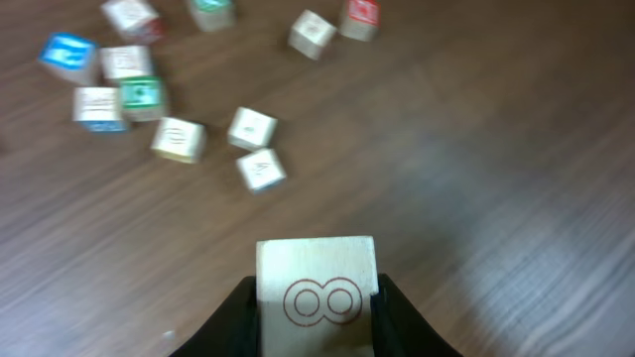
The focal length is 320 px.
depth reading for the spot at pixel (x=304, y=231): 31.6 centimetres
distance camera to the spot at pixel (x=595, y=310): 36.9 centimetres
the spot at pixel (x=406, y=73) range from camera: 37.6 centimetres
